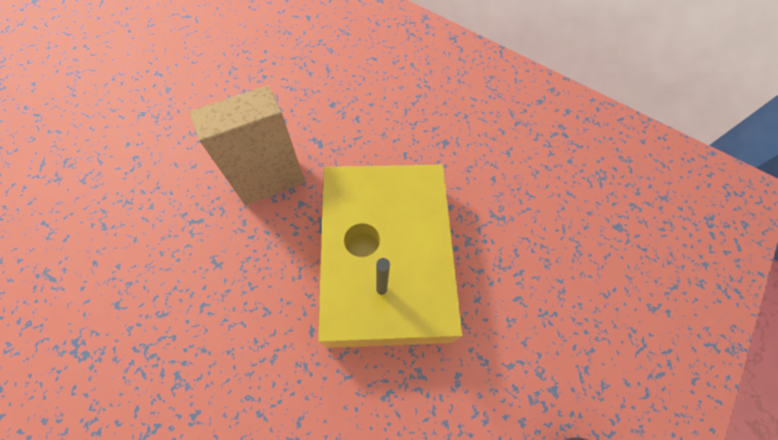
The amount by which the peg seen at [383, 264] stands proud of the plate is 6.0 cm.
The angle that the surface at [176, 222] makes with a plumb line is 90 deg.
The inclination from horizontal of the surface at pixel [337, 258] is 0 deg.
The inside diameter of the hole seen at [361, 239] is 2.7 cm.
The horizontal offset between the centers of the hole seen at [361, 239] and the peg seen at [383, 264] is 4.0 cm.
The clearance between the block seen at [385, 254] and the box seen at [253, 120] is 2.3 cm.
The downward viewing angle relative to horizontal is 66 deg.
